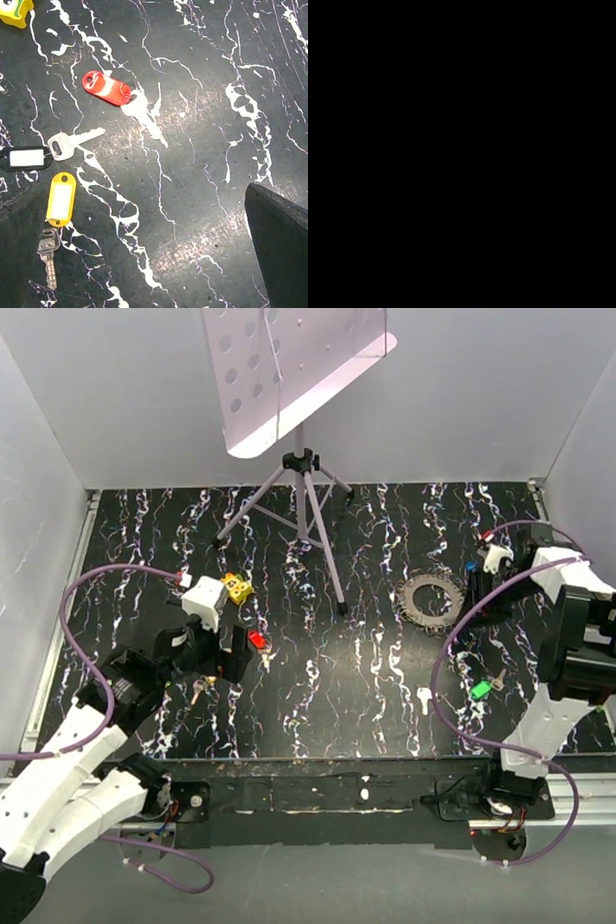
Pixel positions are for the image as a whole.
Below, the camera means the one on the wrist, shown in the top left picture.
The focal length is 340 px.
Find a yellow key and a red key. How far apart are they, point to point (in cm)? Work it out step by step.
Yellow key: at (60, 197), depth ≈ 30.5 cm
Red key: at (107, 86), depth ≈ 32.3 cm
Difference in the image plane ≈ 11.0 cm
Depth difference = 32.3 - 30.5 = 1.8 cm
Straight-line distance = sqrt(difference in the image plane^2 + depth difference^2) = sqrt(11.0^2 + 1.8^2) = 11.1 cm
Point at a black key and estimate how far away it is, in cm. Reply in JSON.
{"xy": [24, 156], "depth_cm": 30.7}
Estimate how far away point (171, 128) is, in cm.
32.9
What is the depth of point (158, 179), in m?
0.321
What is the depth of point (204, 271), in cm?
31.4
